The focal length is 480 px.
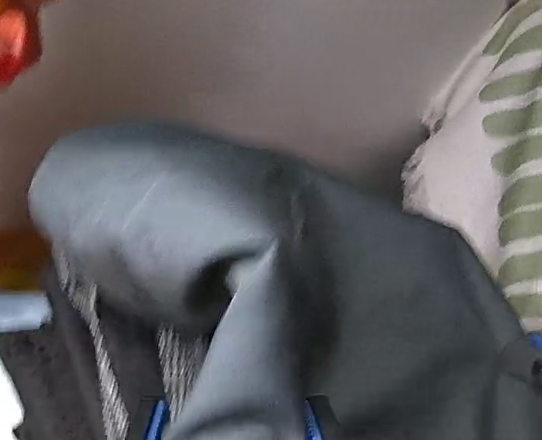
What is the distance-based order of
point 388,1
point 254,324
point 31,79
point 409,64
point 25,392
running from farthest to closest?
point 409,64 > point 388,1 > point 31,79 > point 25,392 > point 254,324

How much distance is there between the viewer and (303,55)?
1.064ft

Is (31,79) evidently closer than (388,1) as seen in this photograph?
Yes

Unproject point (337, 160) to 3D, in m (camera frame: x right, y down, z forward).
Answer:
(0.062, -0.056, 0.443)

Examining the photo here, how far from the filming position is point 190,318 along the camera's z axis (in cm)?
11.5

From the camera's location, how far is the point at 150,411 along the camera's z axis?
10.3 centimetres

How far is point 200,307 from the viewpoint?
113mm

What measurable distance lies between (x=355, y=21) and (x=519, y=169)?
244mm

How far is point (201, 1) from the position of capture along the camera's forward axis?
0.25 meters

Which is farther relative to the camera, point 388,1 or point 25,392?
point 388,1

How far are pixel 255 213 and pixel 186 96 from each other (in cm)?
20.0

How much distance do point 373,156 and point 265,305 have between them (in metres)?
0.40

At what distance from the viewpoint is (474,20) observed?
1.368ft

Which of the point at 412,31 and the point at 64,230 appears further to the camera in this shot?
the point at 412,31

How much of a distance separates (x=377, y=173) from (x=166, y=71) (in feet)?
0.99

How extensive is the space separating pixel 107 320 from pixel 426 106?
0.43 m

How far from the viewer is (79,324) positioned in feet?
0.52

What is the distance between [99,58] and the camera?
0.766ft

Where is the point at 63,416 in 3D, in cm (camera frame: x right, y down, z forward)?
(-7.6, 7.0, 15.2)

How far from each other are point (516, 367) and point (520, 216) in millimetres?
293

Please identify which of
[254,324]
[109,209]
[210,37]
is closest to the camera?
[254,324]

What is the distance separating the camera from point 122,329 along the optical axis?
137 millimetres

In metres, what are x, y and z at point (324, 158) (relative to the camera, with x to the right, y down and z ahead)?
(0.049, -0.056, 0.428)
